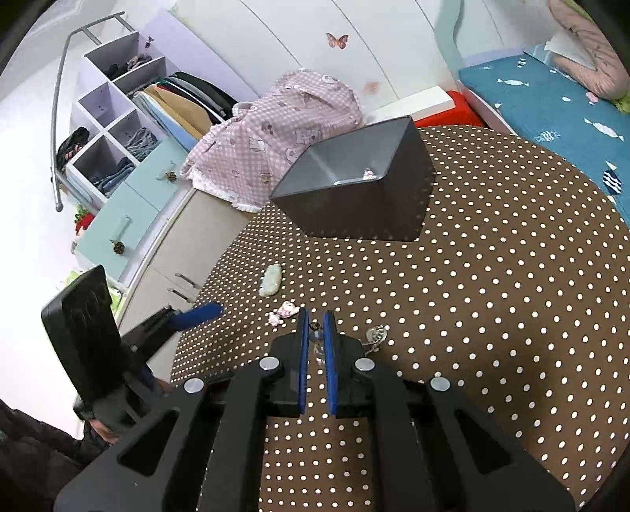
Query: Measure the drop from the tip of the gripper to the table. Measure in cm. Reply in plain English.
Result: The drop is 5.7 cm.
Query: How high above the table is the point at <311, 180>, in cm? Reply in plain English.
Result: It's 3.9 cm up.
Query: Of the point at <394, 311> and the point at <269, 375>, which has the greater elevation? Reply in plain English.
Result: It's the point at <269, 375>.
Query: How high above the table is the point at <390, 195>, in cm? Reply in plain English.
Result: Its height is 5.2 cm.
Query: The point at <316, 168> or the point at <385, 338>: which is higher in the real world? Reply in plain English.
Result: It's the point at <316, 168>.
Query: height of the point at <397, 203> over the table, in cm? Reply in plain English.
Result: It's 4.3 cm up.
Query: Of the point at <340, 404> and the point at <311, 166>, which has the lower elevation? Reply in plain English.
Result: It's the point at <311, 166>.
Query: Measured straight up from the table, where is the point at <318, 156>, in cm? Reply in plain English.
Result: Its height is 5.2 cm.
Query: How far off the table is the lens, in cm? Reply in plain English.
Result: The camera is at 15.5 cm.
